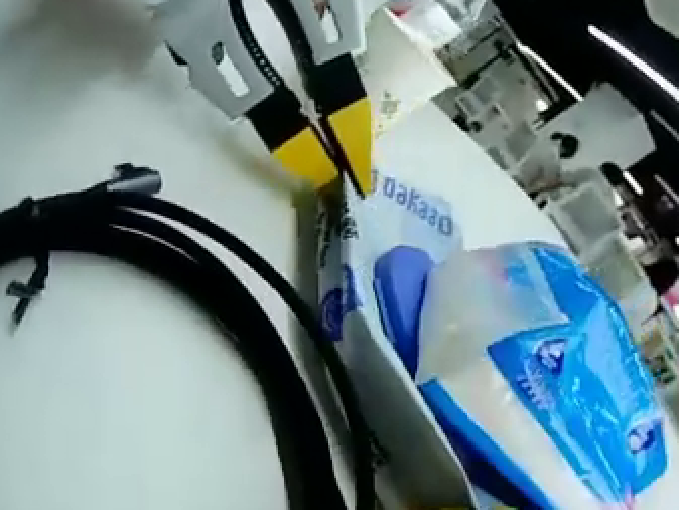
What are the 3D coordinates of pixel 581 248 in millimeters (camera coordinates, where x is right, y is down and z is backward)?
(1724, -81, -2749)

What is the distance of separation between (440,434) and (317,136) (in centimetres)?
13.7

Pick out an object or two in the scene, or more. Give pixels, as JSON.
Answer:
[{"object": "cable coil", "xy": [93, 434]}]

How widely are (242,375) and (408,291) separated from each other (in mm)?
75

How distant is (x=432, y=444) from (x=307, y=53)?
163 millimetres

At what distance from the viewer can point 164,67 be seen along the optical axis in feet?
0.653

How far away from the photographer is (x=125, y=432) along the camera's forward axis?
0.088m

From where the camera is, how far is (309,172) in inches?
7.78

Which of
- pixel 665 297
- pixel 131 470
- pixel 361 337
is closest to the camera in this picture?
pixel 131 470

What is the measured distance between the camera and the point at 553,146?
3334 millimetres

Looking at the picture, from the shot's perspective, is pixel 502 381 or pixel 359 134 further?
pixel 359 134

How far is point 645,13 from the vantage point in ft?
9.866

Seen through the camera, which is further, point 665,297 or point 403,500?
point 665,297

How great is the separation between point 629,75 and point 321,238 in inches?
221.38

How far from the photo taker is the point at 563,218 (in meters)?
2.735

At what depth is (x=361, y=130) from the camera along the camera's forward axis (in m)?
0.192

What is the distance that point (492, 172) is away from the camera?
744mm

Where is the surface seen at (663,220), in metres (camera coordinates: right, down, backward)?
(2.699, -0.396, -2.894)
